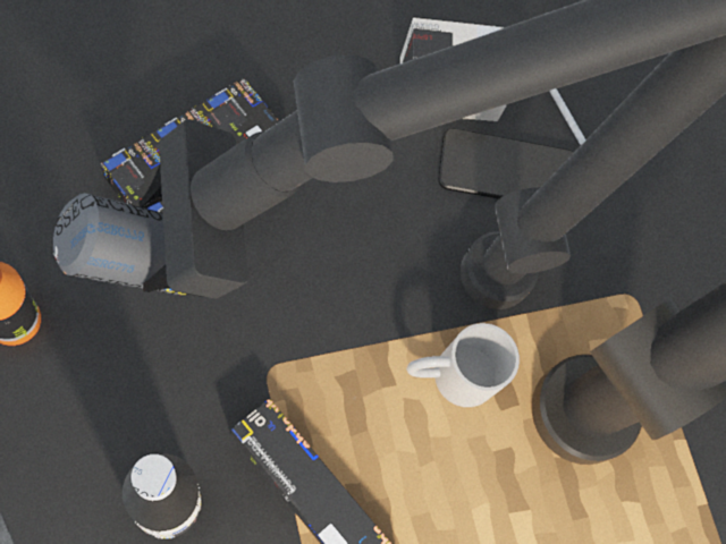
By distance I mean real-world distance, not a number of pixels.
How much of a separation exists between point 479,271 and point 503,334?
89 millimetres

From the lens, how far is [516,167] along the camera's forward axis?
1.05 metres

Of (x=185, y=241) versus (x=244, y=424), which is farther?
(x=244, y=424)

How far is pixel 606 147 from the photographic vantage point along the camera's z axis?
2.346ft

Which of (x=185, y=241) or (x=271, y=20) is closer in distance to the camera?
(x=185, y=241)

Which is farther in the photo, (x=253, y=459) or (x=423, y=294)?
(x=423, y=294)

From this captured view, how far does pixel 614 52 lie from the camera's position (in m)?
0.56

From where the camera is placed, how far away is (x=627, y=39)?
1.807 feet

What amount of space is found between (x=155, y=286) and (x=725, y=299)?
43.2 centimetres

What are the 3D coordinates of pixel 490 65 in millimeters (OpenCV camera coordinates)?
(78, -126, 577)

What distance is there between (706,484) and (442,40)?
1.768ft

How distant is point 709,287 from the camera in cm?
104.7

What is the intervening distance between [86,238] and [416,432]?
15.40 inches

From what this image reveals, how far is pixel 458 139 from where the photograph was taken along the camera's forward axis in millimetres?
1054

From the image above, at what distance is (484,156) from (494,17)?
19.2 cm

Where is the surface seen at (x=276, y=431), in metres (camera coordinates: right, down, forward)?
(-0.082, 0.150, 0.888)

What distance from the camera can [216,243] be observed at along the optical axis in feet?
2.33

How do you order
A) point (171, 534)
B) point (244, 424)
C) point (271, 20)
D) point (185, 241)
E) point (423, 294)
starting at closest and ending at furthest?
point (185, 241) → point (171, 534) → point (244, 424) → point (423, 294) → point (271, 20)

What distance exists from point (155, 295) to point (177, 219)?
0.849 ft

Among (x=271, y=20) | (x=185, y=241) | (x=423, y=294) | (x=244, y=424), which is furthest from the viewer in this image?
(x=271, y=20)

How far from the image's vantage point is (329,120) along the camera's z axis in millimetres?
606

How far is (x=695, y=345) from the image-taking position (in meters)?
0.71

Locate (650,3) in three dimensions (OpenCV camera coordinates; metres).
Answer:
(0.165, -0.154, 0.542)
